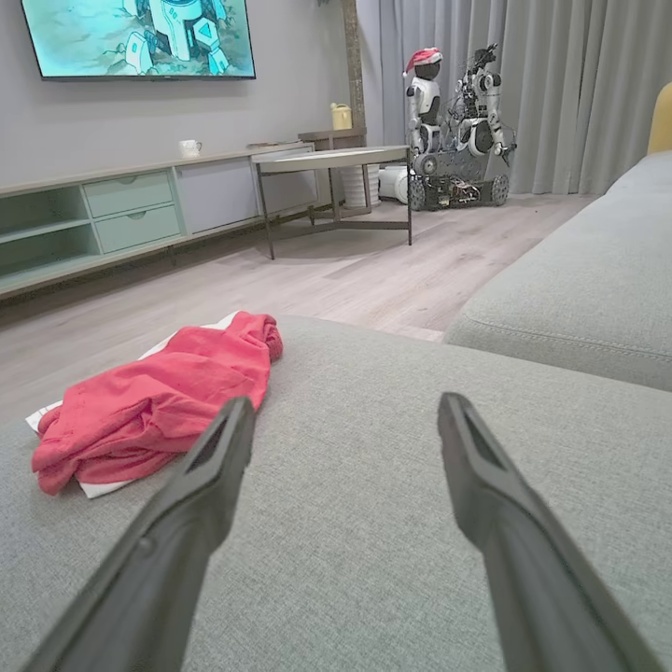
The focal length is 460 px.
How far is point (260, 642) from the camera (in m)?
0.202
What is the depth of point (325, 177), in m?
3.038
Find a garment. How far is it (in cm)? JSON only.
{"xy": [133, 413], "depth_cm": 30.3}
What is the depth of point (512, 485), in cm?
8.0
